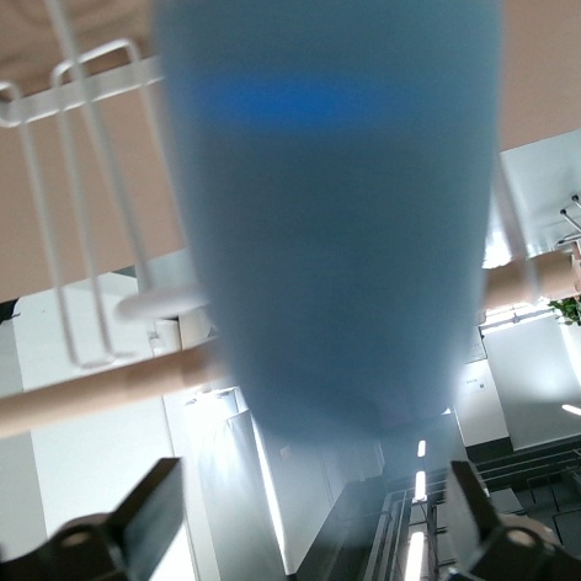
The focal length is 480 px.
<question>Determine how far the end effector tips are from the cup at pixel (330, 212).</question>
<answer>96 millimetres</answer>
